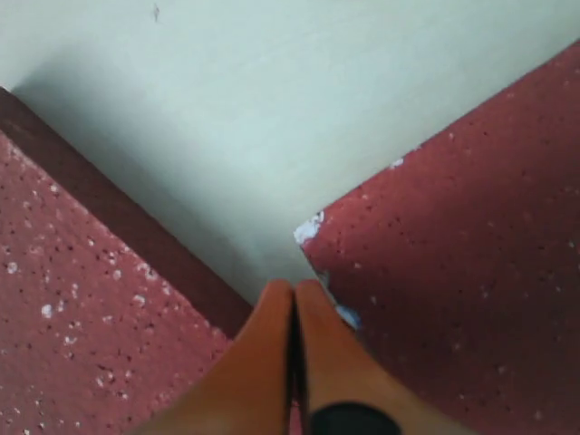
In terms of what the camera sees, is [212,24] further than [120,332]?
Yes

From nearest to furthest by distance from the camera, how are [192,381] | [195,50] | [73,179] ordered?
[192,381] → [73,179] → [195,50]

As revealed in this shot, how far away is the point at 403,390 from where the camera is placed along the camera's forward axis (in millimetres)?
69

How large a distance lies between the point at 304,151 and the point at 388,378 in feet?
0.423

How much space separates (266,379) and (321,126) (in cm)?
13.5

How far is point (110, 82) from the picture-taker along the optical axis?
0.202 m

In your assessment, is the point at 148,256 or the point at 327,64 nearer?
the point at 148,256

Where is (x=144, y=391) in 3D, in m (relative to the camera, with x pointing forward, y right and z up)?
(0.159, -0.051, -0.069)

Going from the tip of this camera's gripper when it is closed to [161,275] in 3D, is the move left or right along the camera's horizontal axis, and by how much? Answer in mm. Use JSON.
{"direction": "left", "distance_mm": 48}

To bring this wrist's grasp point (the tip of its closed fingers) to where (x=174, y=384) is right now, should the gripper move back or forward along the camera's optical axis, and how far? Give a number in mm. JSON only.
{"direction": "forward", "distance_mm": 38}

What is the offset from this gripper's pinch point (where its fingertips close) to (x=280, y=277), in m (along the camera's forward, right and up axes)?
(0.069, -0.005, -0.002)

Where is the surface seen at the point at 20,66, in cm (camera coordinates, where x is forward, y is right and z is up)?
(20.6, -12.3, 5.9)

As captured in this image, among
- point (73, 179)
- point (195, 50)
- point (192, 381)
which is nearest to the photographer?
point (192, 381)

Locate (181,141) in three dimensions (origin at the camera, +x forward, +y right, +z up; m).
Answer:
(0.197, -0.047, 0.024)

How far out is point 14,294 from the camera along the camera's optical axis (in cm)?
16.7

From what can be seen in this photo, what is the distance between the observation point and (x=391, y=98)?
191 mm

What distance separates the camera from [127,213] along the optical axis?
184 mm

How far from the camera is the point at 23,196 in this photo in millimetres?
169

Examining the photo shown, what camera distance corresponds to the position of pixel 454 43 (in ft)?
0.625

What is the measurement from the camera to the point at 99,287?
164 mm

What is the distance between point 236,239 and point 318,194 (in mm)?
40

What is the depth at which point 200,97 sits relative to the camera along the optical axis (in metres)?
0.198

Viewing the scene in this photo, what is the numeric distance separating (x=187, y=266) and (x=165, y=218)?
27 mm

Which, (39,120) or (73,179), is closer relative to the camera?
(73,179)

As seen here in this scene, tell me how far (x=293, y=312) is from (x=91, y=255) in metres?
0.099

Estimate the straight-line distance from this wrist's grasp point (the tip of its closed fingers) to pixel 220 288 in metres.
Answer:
0.071

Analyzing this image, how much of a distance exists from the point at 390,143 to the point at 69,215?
130 mm
